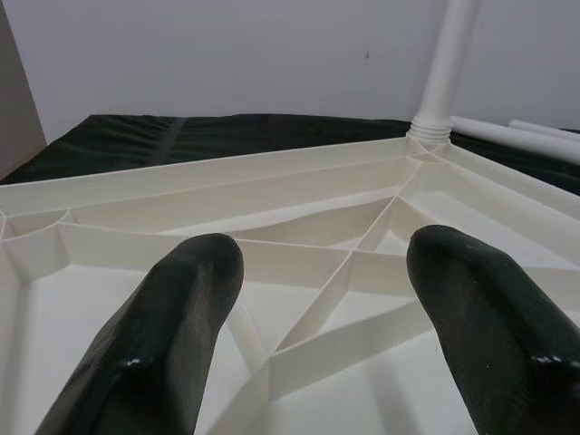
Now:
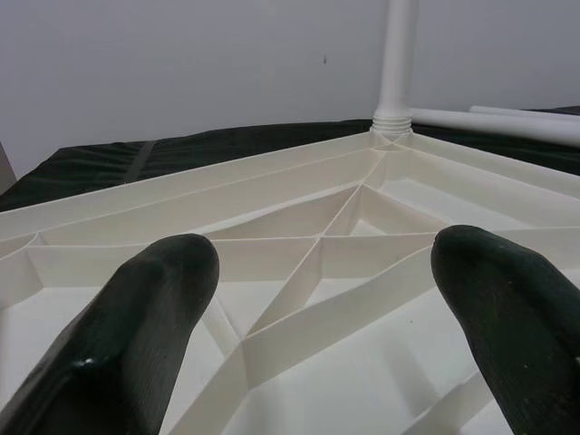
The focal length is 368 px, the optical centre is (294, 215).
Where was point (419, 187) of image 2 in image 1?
[452, 202]
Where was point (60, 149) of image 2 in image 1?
[90, 116]
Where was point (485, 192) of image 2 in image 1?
[521, 218]
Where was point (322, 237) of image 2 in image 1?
[354, 251]
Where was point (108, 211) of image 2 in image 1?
[138, 192]
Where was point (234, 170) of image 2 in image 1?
[266, 163]
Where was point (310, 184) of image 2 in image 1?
[341, 187]
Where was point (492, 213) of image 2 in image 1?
[527, 241]
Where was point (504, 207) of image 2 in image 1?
[540, 236]
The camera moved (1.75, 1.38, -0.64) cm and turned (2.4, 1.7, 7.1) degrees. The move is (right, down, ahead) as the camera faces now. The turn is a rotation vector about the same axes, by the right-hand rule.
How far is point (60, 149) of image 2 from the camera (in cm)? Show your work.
In image 1: (90, 116)
Lens distortion: small
With the camera's turn undone = (90, 116) rotated by (-2.4, -1.7, -7.1) degrees = (68, 157)
Shift in x = 68 - 60 = 8 px, too small to triangulate
Depth ≈ 55.6 cm
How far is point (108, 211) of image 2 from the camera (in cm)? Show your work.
In image 1: (138, 192)
Lens distortion: small
With the camera's turn undone = (138, 192) rotated by (-2.4, -1.7, -7.1) degrees = (124, 228)
Shift in y = 228 - 211 = 17 px
Pixels from centre = 228 - 215 = 13 px
Depth = (focal length · move down - pixels from centre · move ahead) / shift = (368 · 1.38 - 13 · (-0.64)) / 17 = (507.84 - (-8.32)) / 17 = 516.16 / 17 = 30.4 cm
